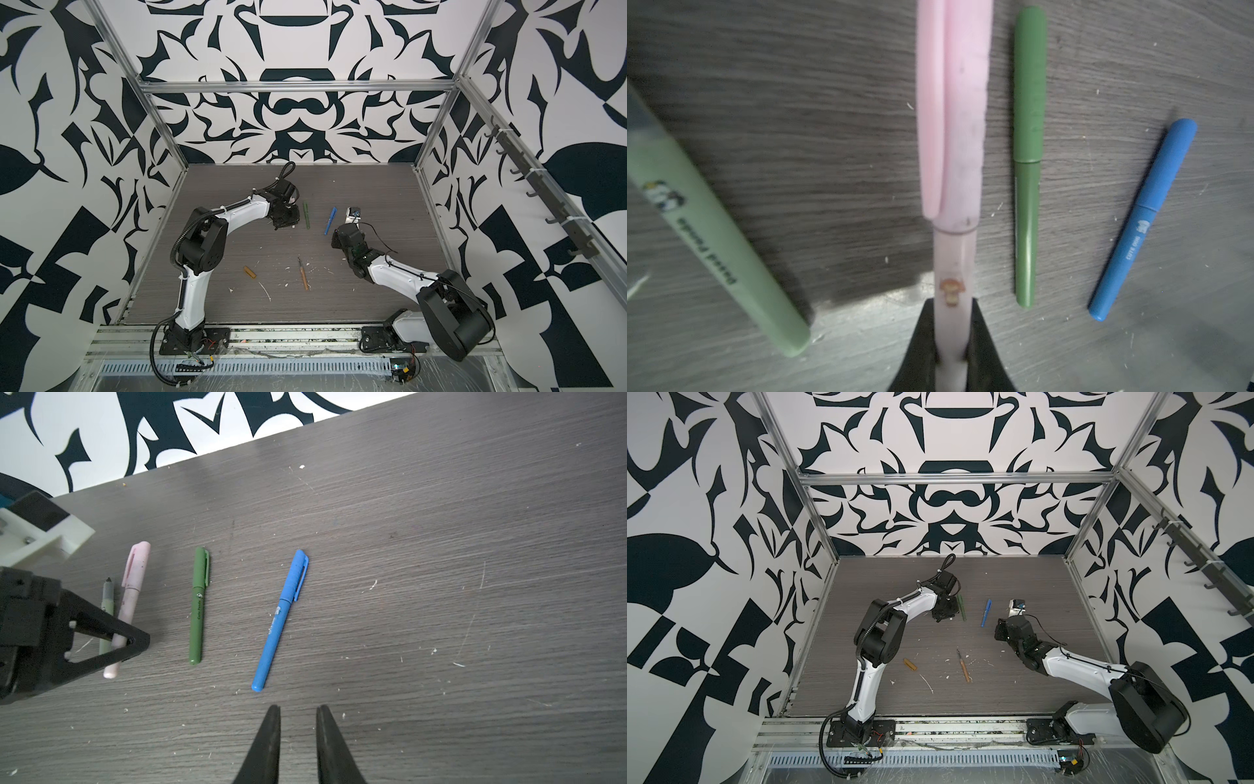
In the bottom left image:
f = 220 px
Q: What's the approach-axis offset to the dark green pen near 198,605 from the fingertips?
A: 14.9 cm.
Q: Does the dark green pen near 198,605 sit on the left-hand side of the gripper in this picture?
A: Yep.
